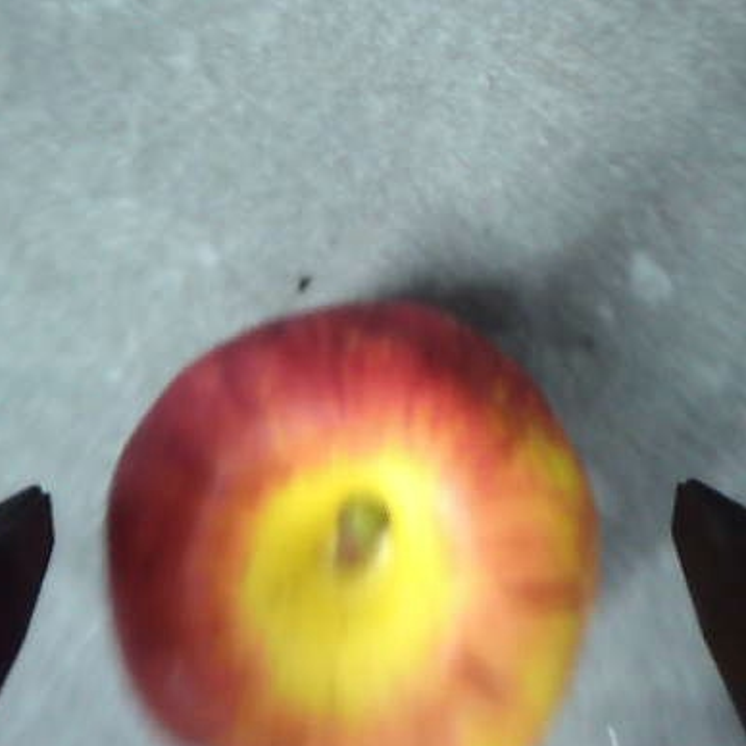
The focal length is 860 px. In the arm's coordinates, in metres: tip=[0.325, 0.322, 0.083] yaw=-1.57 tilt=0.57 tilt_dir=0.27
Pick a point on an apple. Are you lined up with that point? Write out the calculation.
Apple: pixel (354, 516)
Spot straight below the gripper: (370, 511)
Gap right in the image ~ 0.000 m
Gap up in the image ~ 0.000 m
Image right, in the arm's axes = (cos(yaw), sin(yaw)) = (cos(-1.57), sin(-1.57)) = (0.001, -1.000)
Image up, in the arm's axes = (-sin(yaw), cos(yaw)) = (1.000, 0.001)
Move = gap right * image right + gap up * image up = 0.000 * (0.001, -1.000) + 0.000 * (1.000, 0.001) = (0.000, 0.000) m
Goal = tip + move = (0.325, 0.322) + (0.000, 0.000) = (0.325, 0.322) m
Distance to move = sqrt(0.000**2 + 0.000**2) = 0.000 m
Lined up (within 0.02 m)? 0.000 < 0.02, so yes
